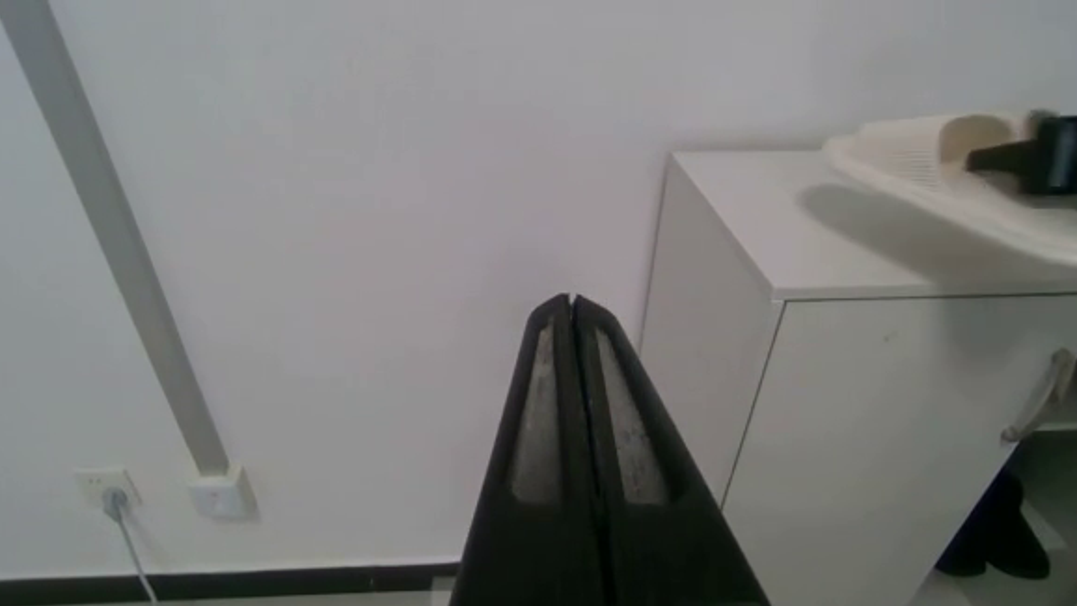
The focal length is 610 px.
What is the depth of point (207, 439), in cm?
86.7
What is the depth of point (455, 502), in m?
1.00
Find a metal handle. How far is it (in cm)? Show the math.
Location: (1018, 431)
Opposite edges: (1016, 441), (1072, 355)
Apparent span = √((1072 − 1016)² + (441 − 355)²) = 103 px
Physical span ≈ 9.3 cm
Depth = focal length × physical span / apparent span = 610 × 9.3 / 103 = 55.1 cm
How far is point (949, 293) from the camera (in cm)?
44.8
